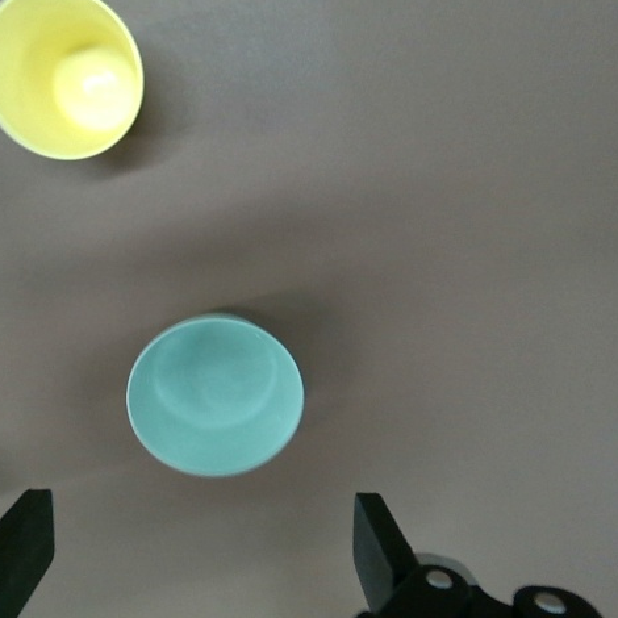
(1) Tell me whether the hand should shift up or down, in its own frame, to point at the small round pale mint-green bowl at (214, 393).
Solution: down
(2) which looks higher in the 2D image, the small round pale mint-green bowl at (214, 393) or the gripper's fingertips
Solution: the small round pale mint-green bowl at (214, 393)
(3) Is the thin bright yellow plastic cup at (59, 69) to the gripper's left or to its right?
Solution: left
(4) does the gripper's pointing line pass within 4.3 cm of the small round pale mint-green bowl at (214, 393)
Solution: yes
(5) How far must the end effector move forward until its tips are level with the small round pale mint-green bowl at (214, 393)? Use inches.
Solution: 8.6
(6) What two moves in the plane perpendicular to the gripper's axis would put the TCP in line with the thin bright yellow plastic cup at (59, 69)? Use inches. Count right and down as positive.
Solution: -3.8, -7.5
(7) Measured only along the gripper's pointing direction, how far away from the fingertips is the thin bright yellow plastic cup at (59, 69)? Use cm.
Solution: 15.4
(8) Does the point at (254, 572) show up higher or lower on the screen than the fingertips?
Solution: lower
